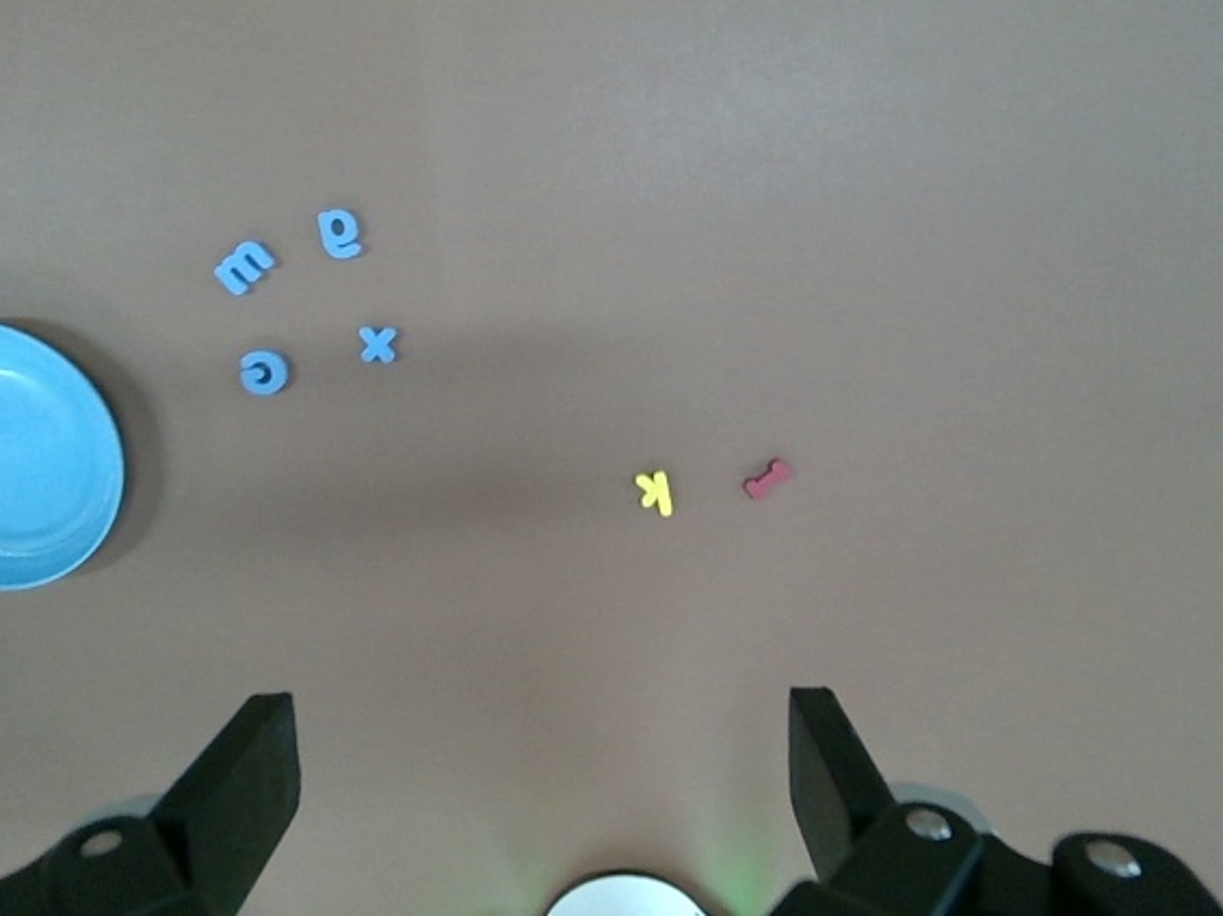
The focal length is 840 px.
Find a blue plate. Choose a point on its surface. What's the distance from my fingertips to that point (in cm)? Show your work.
Where the fingertips would meet: at (542, 705), depth ≈ 16.4 cm
Blue plate: at (14, 470), depth ≈ 60.7 cm
Forward = object depth - fingertip depth = 60.7 - 16.4 = 44.3 cm
Right of the fingertips ≈ -41.6 cm
Down from the fingertips ≈ -0.8 cm
Distance = √(forward² + right² + down²) = √(44.3² + (-41.6)² + (-0.8)²) = 60.8 cm
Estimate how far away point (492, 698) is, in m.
0.65
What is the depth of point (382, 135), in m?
0.56
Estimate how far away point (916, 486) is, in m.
0.61
